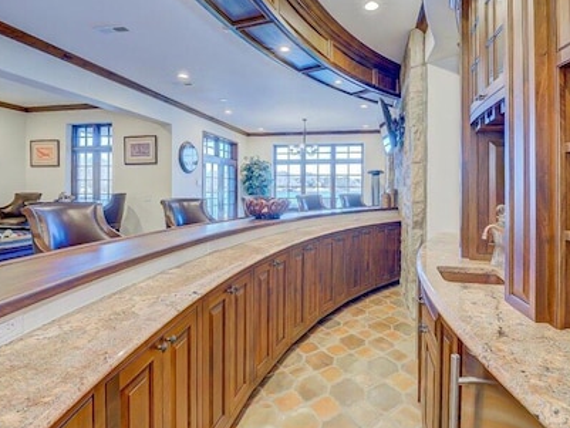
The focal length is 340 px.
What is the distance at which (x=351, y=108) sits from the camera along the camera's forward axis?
6.34 metres

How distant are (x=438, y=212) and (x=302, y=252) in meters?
1.34

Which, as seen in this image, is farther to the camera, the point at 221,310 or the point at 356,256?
the point at 356,256

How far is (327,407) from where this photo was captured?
2.18 m

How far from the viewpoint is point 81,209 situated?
2.74 m

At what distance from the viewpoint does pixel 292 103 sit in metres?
6.08

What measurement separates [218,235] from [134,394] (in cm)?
128

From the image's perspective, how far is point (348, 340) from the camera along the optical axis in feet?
9.94

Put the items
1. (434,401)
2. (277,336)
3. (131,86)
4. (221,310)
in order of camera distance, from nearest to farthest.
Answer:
(434,401)
(221,310)
(277,336)
(131,86)

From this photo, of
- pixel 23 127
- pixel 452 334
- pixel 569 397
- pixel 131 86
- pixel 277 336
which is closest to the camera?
pixel 569 397

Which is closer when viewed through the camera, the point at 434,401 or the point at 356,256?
the point at 434,401

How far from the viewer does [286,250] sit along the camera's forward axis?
2557 mm

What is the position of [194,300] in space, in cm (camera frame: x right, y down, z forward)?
(-34, 33, 141)

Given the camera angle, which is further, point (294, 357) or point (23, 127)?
point (23, 127)

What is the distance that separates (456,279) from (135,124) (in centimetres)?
649

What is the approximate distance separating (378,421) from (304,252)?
1.29 meters

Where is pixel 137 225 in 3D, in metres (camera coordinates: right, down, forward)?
(-2.75, 0.17, 6.87)

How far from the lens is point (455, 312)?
3.72 feet

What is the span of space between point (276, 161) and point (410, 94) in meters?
6.76

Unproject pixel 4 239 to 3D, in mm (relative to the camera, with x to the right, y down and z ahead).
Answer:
(-2967, 244, 4050)

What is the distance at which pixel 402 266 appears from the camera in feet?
12.4

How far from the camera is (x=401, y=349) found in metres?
2.81

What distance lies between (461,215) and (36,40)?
4.48m
